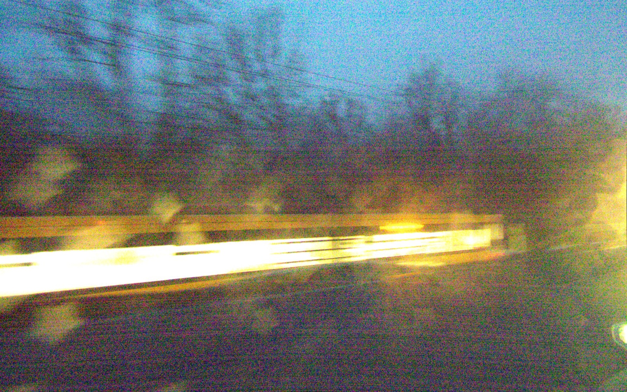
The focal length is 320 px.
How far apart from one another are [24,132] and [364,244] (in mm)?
26822

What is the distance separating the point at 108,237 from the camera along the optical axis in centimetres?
934

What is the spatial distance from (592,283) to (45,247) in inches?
492

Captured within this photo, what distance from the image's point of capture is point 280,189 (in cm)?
3331

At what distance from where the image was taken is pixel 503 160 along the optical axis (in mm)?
36110

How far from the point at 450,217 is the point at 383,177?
16524mm

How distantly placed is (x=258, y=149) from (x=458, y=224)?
19.6m

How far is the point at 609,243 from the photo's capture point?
1212 centimetres

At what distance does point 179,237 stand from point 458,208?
46.9 feet

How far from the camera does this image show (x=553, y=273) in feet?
21.6

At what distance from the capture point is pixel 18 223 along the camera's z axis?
8.42 metres

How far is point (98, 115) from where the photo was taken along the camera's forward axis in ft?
57.0

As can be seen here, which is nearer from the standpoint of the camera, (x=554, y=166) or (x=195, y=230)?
(x=195, y=230)

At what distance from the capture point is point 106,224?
9297 mm

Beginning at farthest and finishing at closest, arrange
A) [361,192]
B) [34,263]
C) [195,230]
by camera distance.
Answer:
[361,192] > [195,230] > [34,263]

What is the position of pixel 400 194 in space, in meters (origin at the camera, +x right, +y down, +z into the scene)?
(8.69, -0.42, 32.88)

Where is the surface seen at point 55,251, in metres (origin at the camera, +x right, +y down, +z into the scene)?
(-7.05, 1.37, 8.70)

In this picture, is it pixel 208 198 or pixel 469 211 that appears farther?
pixel 469 211

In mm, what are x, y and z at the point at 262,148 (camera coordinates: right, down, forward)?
(-5115, -4540, 30625)

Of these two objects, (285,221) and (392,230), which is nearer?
(285,221)

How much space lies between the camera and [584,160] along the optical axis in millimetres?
21379

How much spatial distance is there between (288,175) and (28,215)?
24.7 m

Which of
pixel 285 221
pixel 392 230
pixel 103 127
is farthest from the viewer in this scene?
pixel 103 127
